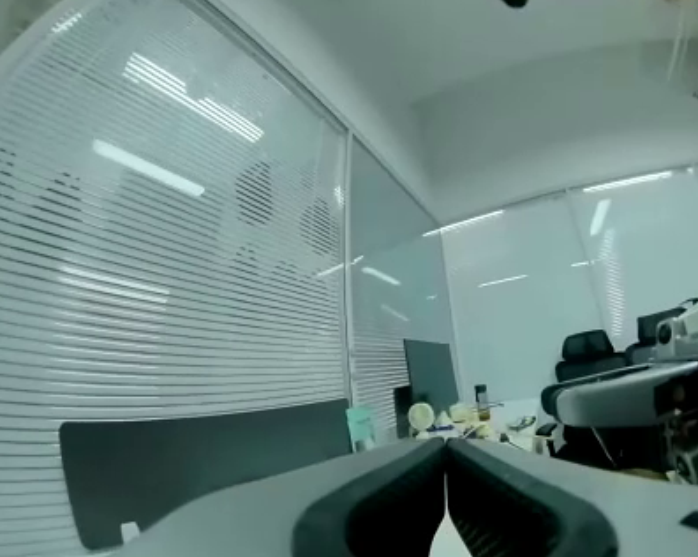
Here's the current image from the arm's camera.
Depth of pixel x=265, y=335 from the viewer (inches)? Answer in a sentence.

The depth of pixel x=265, y=335 is 32.6 inches.

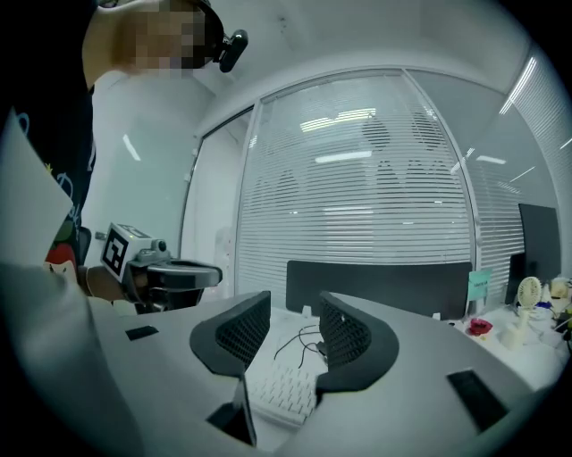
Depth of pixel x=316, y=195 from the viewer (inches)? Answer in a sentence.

The depth of pixel x=316, y=195 is 25.7 inches.

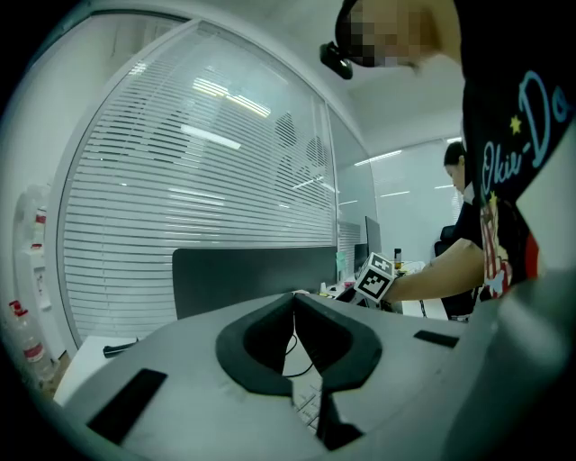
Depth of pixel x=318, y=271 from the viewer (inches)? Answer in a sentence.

The depth of pixel x=318, y=271 is 26.0 inches.

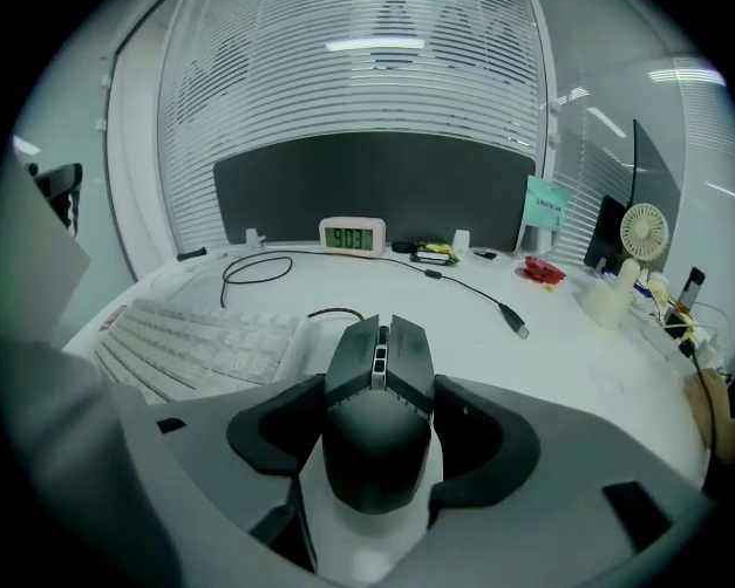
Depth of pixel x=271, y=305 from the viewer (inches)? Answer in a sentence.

The depth of pixel x=271, y=305 is 9.6 inches.

